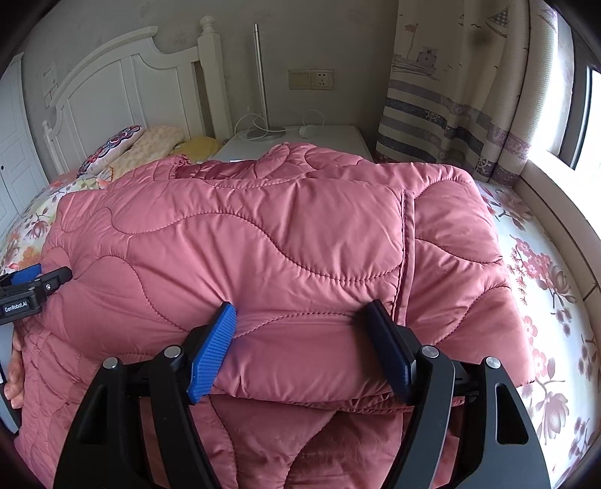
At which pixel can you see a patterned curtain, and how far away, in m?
[468, 93], 0.301 m

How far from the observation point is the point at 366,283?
0.104 meters

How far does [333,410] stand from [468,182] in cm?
18.8

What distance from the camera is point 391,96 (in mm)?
530

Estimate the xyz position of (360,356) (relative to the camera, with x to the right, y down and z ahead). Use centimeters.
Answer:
(2.4, 4.5, 8.6)

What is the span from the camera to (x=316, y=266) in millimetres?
107

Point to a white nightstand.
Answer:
[301,139]

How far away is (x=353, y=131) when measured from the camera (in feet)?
2.566

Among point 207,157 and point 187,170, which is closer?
point 187,170

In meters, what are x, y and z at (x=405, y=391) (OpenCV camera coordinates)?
(0.034, 0.047, 0.060)

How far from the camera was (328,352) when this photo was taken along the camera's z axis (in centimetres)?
8.9

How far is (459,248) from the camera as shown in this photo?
11.4 centimetres

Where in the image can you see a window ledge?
[556,211]

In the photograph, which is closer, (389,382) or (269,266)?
(389,382)

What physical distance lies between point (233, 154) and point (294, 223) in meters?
0.667

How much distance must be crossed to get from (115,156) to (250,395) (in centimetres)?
96.2

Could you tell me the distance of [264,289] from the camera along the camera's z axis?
0.105 meters

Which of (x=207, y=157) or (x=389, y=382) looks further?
(x=207, y=157)

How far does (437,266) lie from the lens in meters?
0.108

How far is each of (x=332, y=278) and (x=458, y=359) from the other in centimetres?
7.0
